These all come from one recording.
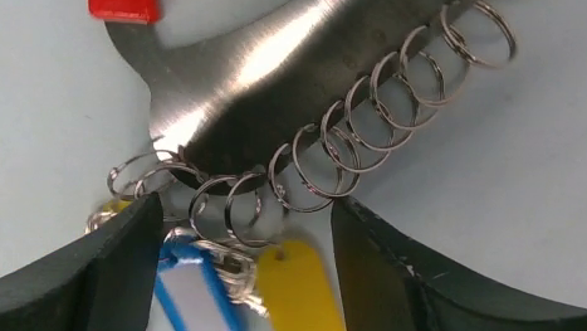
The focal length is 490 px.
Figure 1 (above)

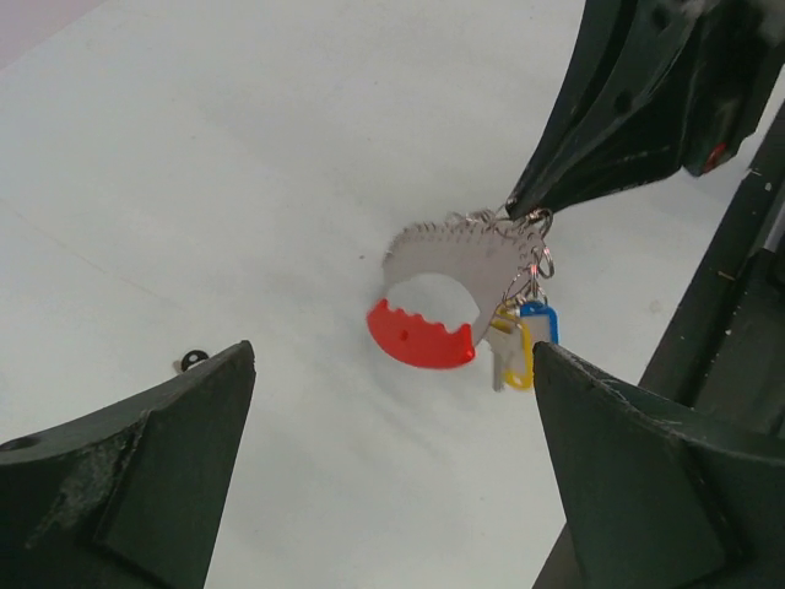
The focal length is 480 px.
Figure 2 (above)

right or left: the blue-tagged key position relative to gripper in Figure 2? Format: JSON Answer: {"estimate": "right"}
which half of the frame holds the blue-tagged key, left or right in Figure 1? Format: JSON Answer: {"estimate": "left"}
